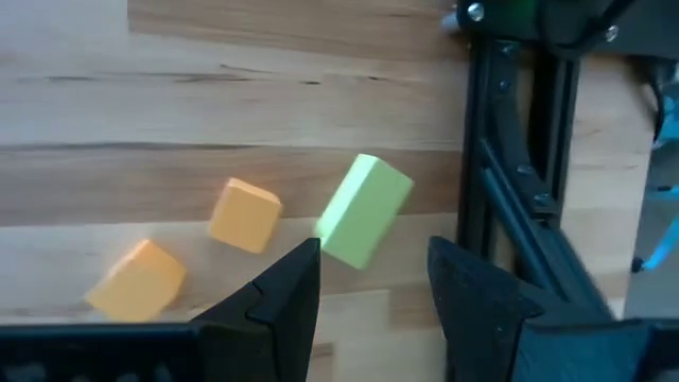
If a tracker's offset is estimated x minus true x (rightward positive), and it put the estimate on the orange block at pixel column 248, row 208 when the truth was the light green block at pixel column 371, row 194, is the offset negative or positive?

negative

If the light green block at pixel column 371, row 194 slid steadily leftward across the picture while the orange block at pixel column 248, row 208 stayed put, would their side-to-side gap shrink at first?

yes

